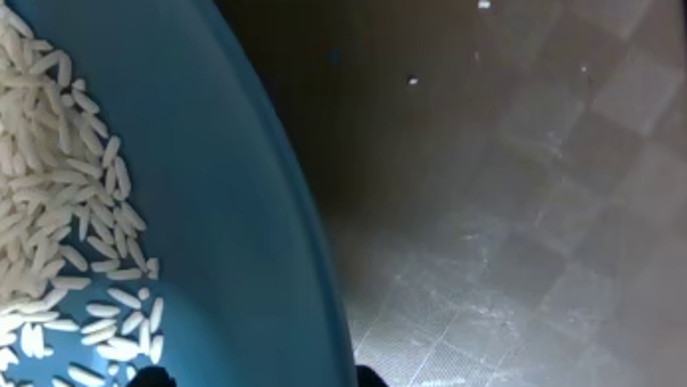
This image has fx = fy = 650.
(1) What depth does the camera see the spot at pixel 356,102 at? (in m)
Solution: Estimated at 0.115 metres.
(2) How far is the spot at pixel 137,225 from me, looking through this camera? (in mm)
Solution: Its depth is about 108 millimetres.
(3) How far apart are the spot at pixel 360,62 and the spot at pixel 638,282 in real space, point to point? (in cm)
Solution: approx 6.5 centimetres
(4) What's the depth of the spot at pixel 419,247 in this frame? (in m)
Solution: Depth: 0.121 metres.
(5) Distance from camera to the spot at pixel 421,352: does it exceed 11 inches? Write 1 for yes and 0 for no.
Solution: 0
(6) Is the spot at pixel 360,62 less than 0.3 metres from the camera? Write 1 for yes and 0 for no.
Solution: 1
